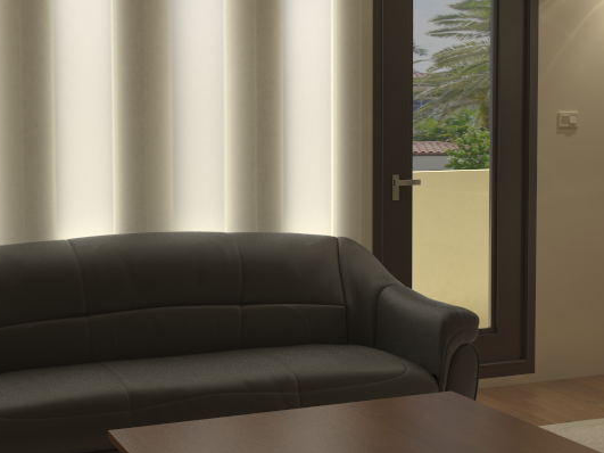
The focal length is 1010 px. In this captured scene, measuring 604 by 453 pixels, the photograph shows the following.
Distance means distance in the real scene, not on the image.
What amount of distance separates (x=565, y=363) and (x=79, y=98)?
3.06 m

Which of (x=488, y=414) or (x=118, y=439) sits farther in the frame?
(x=488, y=414)

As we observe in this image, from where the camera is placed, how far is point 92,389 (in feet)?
11.6

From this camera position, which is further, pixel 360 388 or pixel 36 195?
pixel 36 195

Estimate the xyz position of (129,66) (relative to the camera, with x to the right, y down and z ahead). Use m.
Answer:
(-0.78, -0.72, 4.49)

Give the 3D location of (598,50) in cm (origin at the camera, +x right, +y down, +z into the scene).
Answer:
(163, -97, 562)

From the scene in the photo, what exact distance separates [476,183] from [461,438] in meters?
2.67

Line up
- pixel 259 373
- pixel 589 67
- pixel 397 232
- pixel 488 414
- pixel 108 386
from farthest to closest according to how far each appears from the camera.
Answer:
pixel 589 67 → pixel 397 232 → pixel 259 373 → pixel 108 386 → pixel 488 414

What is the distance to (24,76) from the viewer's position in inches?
169

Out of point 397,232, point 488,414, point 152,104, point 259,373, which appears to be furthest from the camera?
point 397,232

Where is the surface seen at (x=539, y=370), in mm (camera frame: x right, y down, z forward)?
(1290, 781, 5621)

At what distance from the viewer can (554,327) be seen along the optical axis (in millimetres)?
5641

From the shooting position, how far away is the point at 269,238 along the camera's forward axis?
14.9 feet

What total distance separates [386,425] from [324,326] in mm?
1470

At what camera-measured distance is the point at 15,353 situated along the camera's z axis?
3928 millimetres

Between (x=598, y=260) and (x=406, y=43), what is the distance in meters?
1.69

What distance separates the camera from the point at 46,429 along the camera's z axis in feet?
11.2

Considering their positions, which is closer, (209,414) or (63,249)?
(209,414)

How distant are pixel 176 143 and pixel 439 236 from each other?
5.08 feet

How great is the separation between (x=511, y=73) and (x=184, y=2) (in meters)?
1.86

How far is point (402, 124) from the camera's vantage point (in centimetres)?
516

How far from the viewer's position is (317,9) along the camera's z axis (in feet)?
15.9

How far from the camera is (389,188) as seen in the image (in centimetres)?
516
